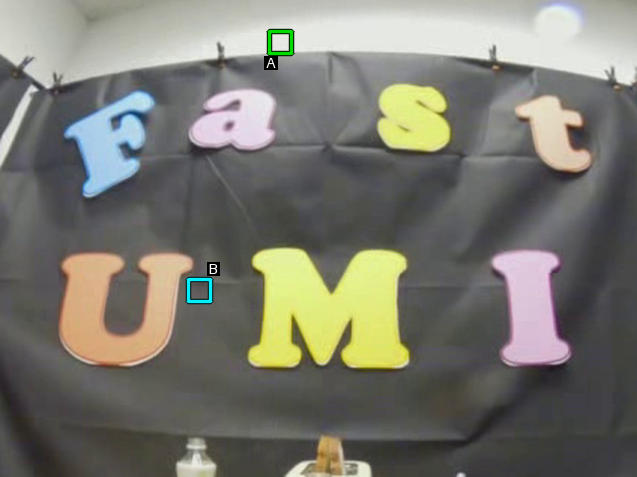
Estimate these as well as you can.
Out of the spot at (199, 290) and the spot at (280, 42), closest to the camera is the spot at (199, 290).
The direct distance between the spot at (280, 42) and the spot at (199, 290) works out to 94 centimetres.
